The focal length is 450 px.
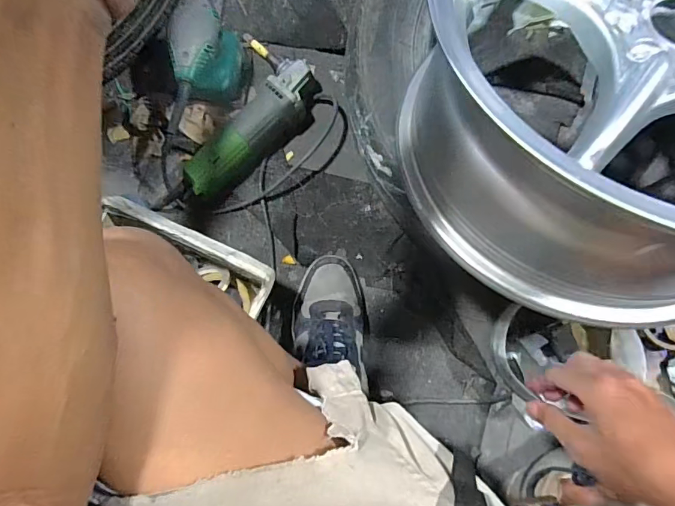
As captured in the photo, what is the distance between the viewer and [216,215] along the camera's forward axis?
0.692 metres

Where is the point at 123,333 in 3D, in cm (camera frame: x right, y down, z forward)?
(-11.6, 4.4, 23.9)

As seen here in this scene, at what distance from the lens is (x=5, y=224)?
0.166m

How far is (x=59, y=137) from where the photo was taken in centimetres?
17.1

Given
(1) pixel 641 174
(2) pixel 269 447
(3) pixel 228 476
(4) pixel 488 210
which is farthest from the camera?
(1) pixel 641 174

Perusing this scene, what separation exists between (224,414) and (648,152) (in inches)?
27.50

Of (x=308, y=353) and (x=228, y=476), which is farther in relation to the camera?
(x=308, y=353)

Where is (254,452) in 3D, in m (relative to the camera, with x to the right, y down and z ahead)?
(-0.054, 0.129, 0.286)

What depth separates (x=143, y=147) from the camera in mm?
715

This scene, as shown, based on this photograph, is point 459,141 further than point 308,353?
No

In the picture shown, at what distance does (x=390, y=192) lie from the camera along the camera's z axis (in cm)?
56.1

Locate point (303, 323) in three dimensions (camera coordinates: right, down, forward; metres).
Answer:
(-0.049, 0.101, 0.642)

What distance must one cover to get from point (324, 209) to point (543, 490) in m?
0.474

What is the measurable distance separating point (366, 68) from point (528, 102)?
29.5 centimetres

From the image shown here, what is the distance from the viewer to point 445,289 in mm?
655

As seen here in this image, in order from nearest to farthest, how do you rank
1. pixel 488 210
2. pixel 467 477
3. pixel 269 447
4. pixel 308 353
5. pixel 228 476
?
1. pixel 228 476
2. pixel 269 447
3. pixel 467 477
4. pixel 488 210
5. pixel 308 353

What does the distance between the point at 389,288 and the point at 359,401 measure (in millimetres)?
291

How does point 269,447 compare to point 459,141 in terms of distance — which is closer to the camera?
point 269,447

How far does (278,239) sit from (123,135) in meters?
0.331

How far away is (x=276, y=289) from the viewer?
27.22 inches

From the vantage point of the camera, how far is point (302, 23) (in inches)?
28.25

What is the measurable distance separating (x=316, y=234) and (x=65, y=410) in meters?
0.514

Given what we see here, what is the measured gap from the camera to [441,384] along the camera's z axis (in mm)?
650
